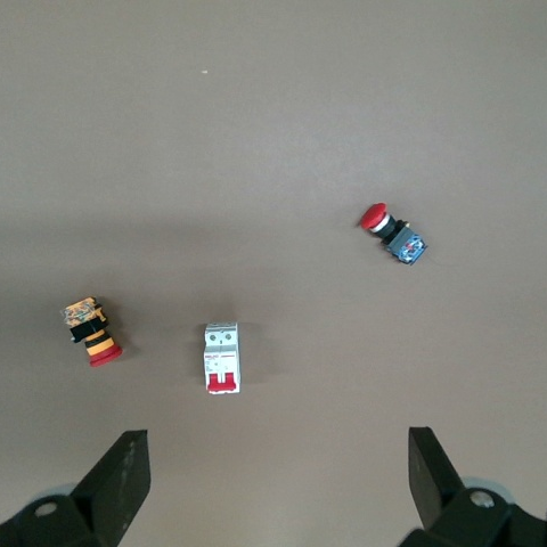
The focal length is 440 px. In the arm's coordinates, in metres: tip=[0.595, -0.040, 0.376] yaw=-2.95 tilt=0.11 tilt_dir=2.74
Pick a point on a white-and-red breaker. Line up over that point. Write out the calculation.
White-and-red breaker: at (222, 359)
Spot straight below the gripper: (266, 268)
Offset right in the picture ≈ -0.052 m
Offset up in the picture ≈ -0.089 m
Picture right, in the arm's axes = (cos(yaw), sin(yaw)) = (cos(-2.95), sin(-2.95)) = (-0.982, -0.190)
Picture up, in the arm's axes = (-sin(yaw), cos(yaw)) = (0.190, -0.982)
Move = offset right * picture right + offset up * picture up = -0.052 * (-0.982, -0.190) + (-0.089) * (0.190, -0.982) = (0.034, 0.097) m
Target = tip + move = (0.595, -0.040) + (0.034, 0.097) = (0.629, 0.057) m
Distance to move = sqrt(0.034^2 + 0.097^2) = 0.103 m
Lined up to begin with (within 0.02 m)? 0.103 >= 0.02, so no
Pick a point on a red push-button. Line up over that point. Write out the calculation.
Red push-button: at (390, 231)
Spot straight below the gripper: (266, 268)
Offset right in the picture ≈ 0.145 m
Offset up in the picture ≈ 0.045 m
Picture right, in the arm's axes = (cos(yaw), sin(yaw)) = (cos(-2.95), sin(-2.95)) = (-0.982, -0.190)
Picture up, in the arm's axes = (-sin(yaw), cos(yaw)) = (0.190, -0.982)
Move = offset right * picture right + offset up * picture up = 0.145 * (-0.982, -0.190) + 0.045 * (0.190, -0.982) = (-0.134, -0.072) m
Target = tip + move = (0.595, -0.040) + (-0.134, -0.072) = (0.461, -0.112) m
Distance to move = sqrt((-0.134)^2 + (-0.072)^2) = 0.152 m
Lined up to begin with (within 0.02 m)? 0.152 >= 0.02, so no
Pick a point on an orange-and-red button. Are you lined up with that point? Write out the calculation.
Orange-and-red button: at (92, 331)
Spot straight below the gripper: (266, 268)
Offset right in the picture ≈ -0.198 m
Offset up in the picture ≈ -0.060 m
Picture right, in the arm's axes = (cos(yaw), sin(yaw)) = (cos(-2.95), sin(-2.95)) = (-0.982, -0.190)
Picture up, in the arm's axes = (-sin(yaw), cos(yaw)) = (0.190, -0.982)
Move = offset right * picture right + offset up * picture up = -0.198 * (-0.982, -0.190) + (-0.060) * (0.190, -0.982) = (0.183, 0.097) m
Target = tip + move = (0.595, -0.040) + (0.183, 0.097) = (0.778, 0.057) m
Distance to move = sqrt(0.183^2 + 0.097^2) = 0.207 m
Lined up (within 0.02 m)? 0.207 >= 0.02, so no
